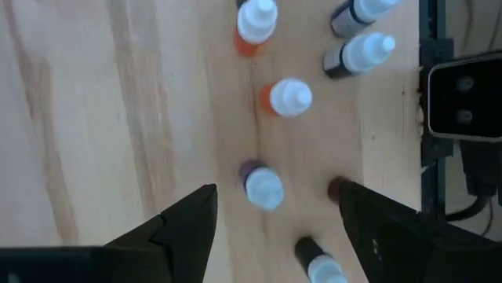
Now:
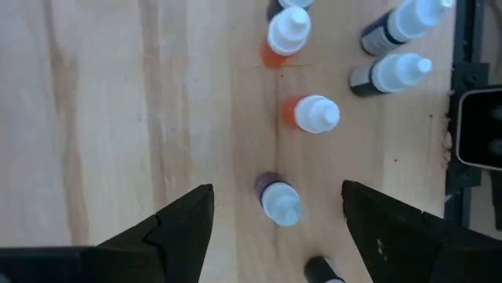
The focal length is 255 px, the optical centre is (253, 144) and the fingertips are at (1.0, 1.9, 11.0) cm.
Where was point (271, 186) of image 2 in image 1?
[253, 172]
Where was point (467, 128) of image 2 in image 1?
[435, 102]
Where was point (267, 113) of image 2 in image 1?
[245, 102]
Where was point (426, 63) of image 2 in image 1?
[390, 40]
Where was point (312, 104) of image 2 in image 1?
[285, 88]
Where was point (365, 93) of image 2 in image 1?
[339, 76]
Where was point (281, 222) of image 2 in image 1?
[265, 205]
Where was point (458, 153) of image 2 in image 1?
[430, 126]
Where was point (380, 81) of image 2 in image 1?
[349, 62]
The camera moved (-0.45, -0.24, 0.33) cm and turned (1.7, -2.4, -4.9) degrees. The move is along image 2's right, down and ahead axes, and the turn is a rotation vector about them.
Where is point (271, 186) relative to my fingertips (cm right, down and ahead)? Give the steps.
Match in image 1: (253, 172)
Lens distortion: small
With the camera's turn undone = (253, 172) rotated by (-1.7, 2.4, 4.9) degrees = (261, 180)
Shift in x = 261 - 271 = -10 px
Pixels from centre = 261 - 253 = 8 px
Depth = (focal length · move right - pixels from centre · move ahead) / shift = (255 · (-0.45) - 8 · 0.33) / (-10) = (-114.75 - 2.64) / (-10) = -117.39 / (-10) = 11.7 cm
Right of the camera = (x - centre x) · depth / focal length = (271 - 253) · 11.7 / 255 = 0.8 cm
Down from the camera = (y - centre y) · depth / focal length = (186 - 144) · 11.7 / 255 = 1.9 cm
Offset = (right, down, depth) - fingertips = (0.8, 1.9, 11.7) - (1.0, 1.9, 11.0) = (-0.2, 0.0, 0.7) cm
If I closed now, would that point be between the fingertips? maybe
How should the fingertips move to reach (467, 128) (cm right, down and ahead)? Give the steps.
Match in image 1: (435, 102)
Lens distortion: small
With the camera's turn undone = (435, 102) rotated by (-1.7, 2.4, 4.9) degrees = (454, 125)
Shift in x = 454 - 467 = -13 px
Pixels from centre = 454 - 253 = 201 px
Depth = (focal length · move right - pixels from centre · move ahead) / shift = (255 · (-0.45) - 201 · 0.33) / (-13) = (-114.75 - 66.33) / (-13) = -181.08 / (-13) = 13.9 cm
Right of the camera = (x - centre x) · depth / focal length = (467 - 253) · 13.9 / 255 = 11.7 cm
Down from the camera = (y - centre y) · depth / focal length = (128 - 144) · 13.9 / 255 = -0.9 cm
Offset = (right, down, depth) - fingertips = (11.7, -0.9, 13.9) - (1.0, 1.9, 11.0) = (10.7, -2.8, 2.9) cm
If I closed now, would that point be between the fingertips? no
